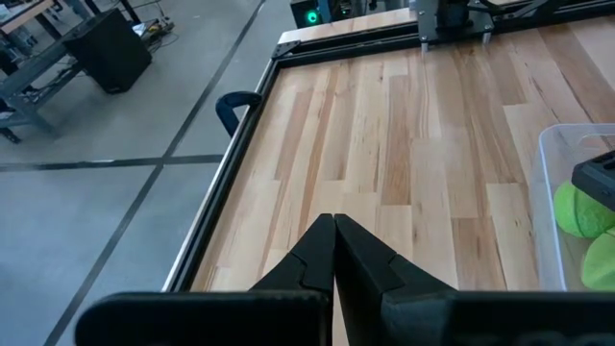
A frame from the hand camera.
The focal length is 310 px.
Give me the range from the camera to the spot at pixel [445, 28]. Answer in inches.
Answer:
About 22.8 inches.
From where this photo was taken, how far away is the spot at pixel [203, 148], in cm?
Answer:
About 200.5 centimetres.
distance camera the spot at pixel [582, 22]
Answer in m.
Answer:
About 0.518 metres.
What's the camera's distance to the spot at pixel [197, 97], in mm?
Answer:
About 2487 millimetres.
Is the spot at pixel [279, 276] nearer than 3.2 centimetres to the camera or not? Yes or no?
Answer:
No.
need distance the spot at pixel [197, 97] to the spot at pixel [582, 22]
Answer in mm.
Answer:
About 2421 millimetres.
